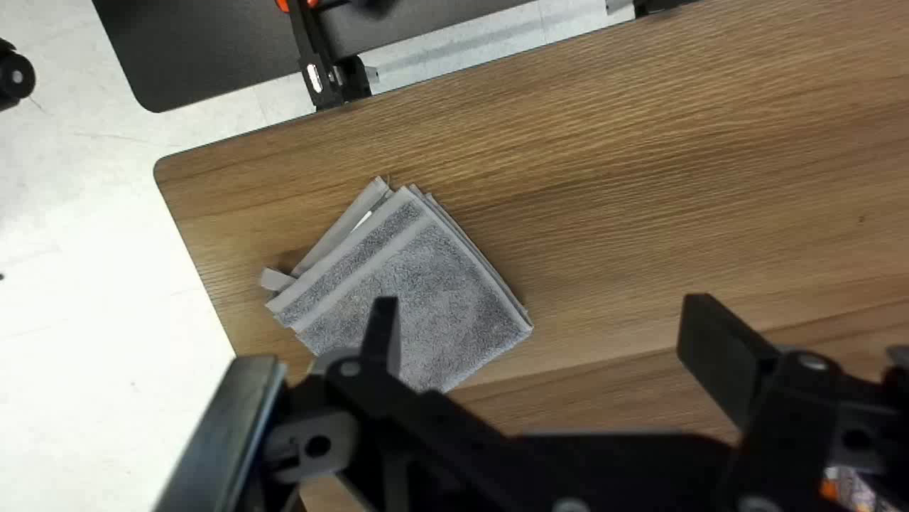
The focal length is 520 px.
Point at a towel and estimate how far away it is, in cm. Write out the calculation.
Position in the image: (408, 257)
Endpoints: (334, 230), (457, 383)
Apparent span = sqrt((457 - 334)^2 + (383 - 230)^2) = 196 px
Actual span: about 17.2 cm
Distance = focal length * actual span / apparent span = 520 * 17.2 / 196 = 45.6 cm
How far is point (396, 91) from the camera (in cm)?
41.8
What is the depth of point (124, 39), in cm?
41.5
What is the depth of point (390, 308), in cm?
14.5
